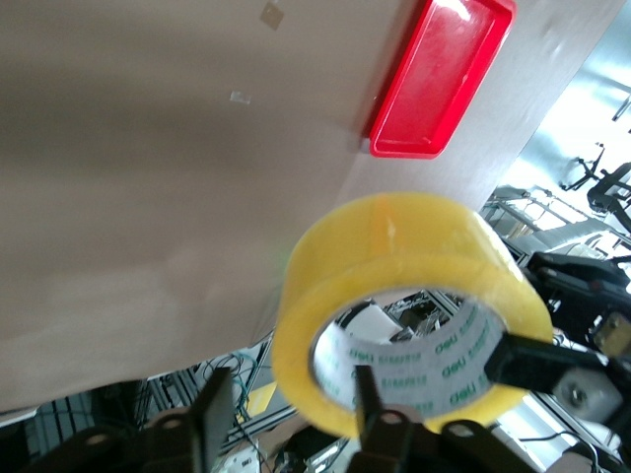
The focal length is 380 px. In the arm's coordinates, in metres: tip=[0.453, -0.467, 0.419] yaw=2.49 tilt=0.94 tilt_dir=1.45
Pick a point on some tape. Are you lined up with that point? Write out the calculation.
Tape: pixel (394, 247)
Where the gripper would land if lowered straight down: (71, 51)
Error right in the image ≈ 0.078 m
Error up in the image ≈ 0.014 m (as if seen from straight overhead; perspective puts the point's pixel below the landing spot)
Image right, in the arm's axes = (cos(yaw), sin(yaw)) = (cos(2.49), sin(2.49)) = (-0.795, 0.606)
Image up, in the arm's axes = (-sin(yaw), cos(yaw)) = (-0.606, -0.795)
Move = error right × image right + error up × image up = 0.078 × (-0.795, 0.606) + 0.014 × (-0.606, -0.795) = (-0.070, 0.036) m
Goal = tip + move = (0.453, -0.467) + (-0.070, 0.036) = (0.383, -0.431) m
Length of the move = √((-0.070)² + 0.036²) = 0.079 m
Lined up (within 0.02 m)? 0.079 ≥ 0.02, so no
